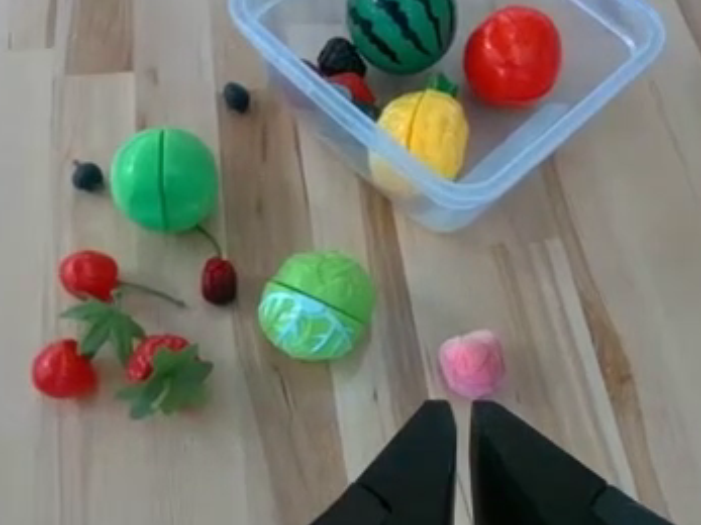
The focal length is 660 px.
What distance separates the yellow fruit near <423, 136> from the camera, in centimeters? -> approx. 31.7 centimeters
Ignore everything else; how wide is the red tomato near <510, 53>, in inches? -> approx. 2.1 inches
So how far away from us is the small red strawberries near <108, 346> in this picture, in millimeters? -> approx. 304 millimeters
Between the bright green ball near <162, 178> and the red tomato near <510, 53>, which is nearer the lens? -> the bright green ball
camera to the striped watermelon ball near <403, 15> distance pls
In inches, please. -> approx. 13.3 inches
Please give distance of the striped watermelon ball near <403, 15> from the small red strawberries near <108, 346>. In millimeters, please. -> approx. 222 millimeters
